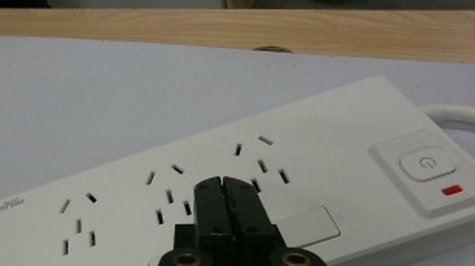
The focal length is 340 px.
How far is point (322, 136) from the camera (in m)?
0.153
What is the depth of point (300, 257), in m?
0.073
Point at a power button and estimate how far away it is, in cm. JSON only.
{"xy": [429, 164], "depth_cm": 13.0}
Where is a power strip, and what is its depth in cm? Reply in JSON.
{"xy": [378, 195], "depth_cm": 13.0}
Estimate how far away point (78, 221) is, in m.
0.156
